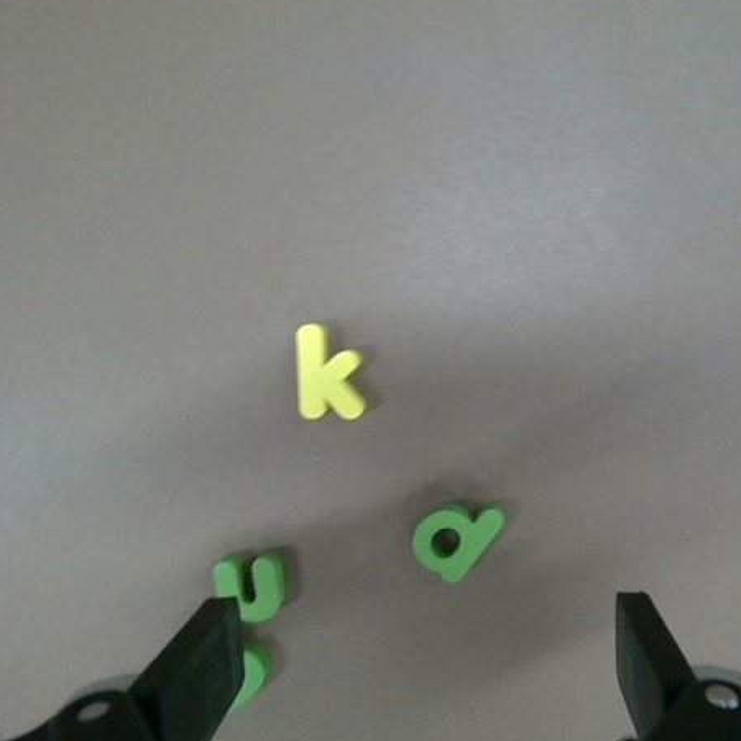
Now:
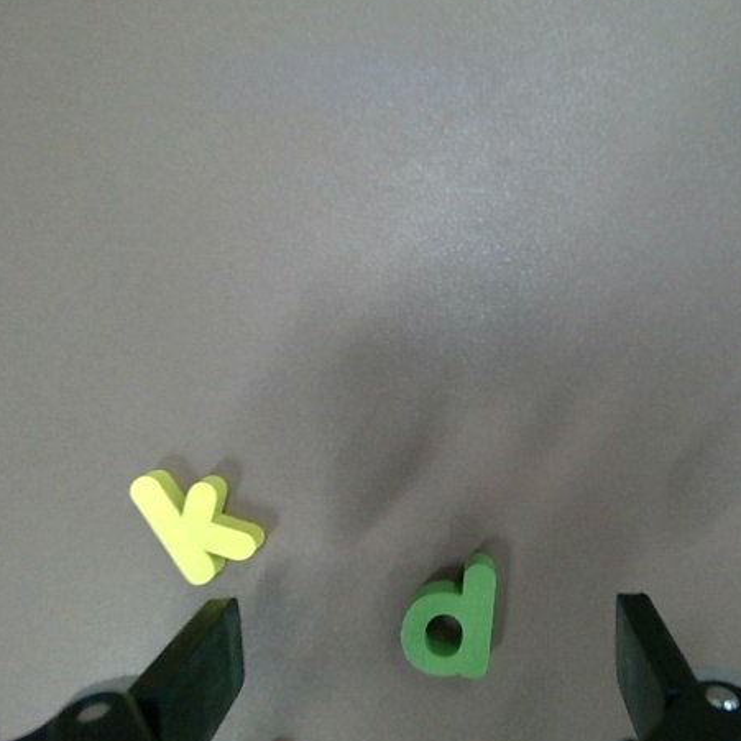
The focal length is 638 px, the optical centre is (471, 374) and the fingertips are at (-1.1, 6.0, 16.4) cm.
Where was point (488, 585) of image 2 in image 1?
[494, 526]
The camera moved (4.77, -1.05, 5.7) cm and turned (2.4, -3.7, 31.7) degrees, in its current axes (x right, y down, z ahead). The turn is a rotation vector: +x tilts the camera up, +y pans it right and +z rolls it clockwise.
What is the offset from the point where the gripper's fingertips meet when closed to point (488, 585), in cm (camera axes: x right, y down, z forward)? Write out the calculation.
Match in image 1: (494, 526)
Lens distortion: small
With the camera's turn undone = (494, 526) rotated by (-2.4, 3.7, -31.7) degrees = (619, 508)
Shift in x = 619 - 488 = 131 px
Pixels from centre = 619 - 471 = 148 px
Depth = (focal length * move right - pixels from centre * move ahead) / shift = (638 * 4.77 - 148 * 5.7) / 131 = (3043.26 - 843.6) / 131 = 2199.66 / 131 = 16.8 cm
Right of the camera = (x - centre x) * depth / focal length = (488 - 471) * 16.8 / 638 = 0.4 cm
Down from the camera = (y - centre y) * depth / focal length = (585 - 374) * 16.8 / 638 = 5.6 cm
Offset = (right, down, depth) - fingertips = (0.4, 5.6, 16.8) - (-1.1, 6.0, 16.4) = (1.5, -0.4, 0.4) cm
If I closed now, would that point be between the fingertips? yes
